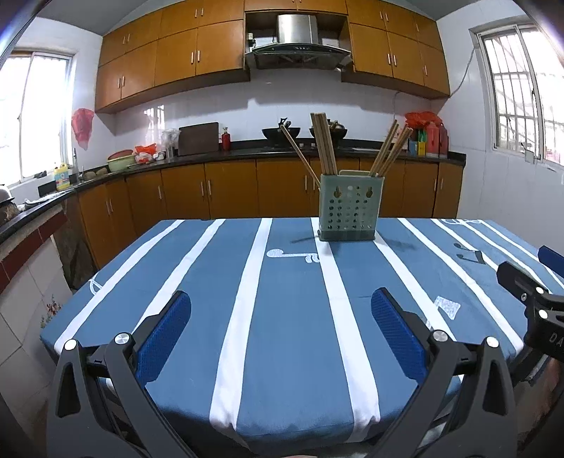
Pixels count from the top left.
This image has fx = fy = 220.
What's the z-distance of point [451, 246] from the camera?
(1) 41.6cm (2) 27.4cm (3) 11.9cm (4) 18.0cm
(1)
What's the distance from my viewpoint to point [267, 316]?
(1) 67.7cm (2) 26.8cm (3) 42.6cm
(2)
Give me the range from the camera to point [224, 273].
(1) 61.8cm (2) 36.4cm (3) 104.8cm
(2)
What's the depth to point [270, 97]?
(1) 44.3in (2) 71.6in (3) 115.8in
(2)
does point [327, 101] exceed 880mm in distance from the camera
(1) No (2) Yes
(2)
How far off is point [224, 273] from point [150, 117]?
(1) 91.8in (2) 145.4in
(1)
